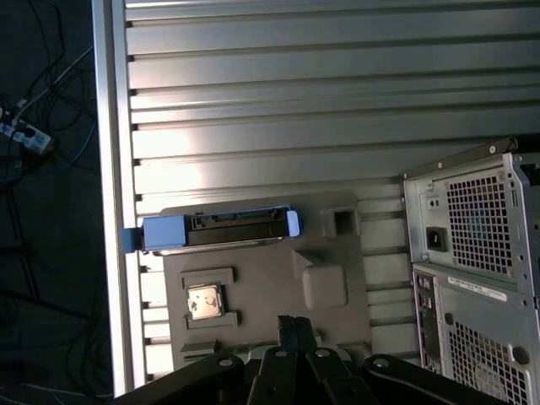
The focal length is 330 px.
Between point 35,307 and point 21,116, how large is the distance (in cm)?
67.1

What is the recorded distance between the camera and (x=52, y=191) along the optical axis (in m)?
1.17

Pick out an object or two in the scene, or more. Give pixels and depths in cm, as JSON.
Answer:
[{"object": "small square processor chip", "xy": [203, 302], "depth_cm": 35.0}, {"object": "disk", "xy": [215, 230], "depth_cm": 21.7}, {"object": "grey fixture plate", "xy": [270, 270], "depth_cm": 36.6}, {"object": "rounded grey block", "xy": [325, 288], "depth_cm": 22.8}]

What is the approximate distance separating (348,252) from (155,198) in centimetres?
22.3

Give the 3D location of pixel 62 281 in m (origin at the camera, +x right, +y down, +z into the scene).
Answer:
(-0.728, 0.262, 1.158)

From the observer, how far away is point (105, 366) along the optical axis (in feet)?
3.82

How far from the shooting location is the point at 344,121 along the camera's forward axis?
0.38 m

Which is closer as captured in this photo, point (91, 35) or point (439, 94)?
point (439, 94)

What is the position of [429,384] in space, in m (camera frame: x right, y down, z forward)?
(0.045, 0.049, 0.092)

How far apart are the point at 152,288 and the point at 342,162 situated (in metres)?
0.25

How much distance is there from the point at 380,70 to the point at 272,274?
0.26 m

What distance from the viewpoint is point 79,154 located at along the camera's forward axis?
1179 millimetres

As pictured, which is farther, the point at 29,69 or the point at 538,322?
the point at 29,69

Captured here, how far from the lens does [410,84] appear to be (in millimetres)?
383

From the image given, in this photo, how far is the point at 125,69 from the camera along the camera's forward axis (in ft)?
1.22

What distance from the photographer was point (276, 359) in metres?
0.10

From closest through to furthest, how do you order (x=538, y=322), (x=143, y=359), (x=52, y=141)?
(x=538, y=322), (x=143, y=359), (x=52, y=141)

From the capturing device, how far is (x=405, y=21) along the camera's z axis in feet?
1.26
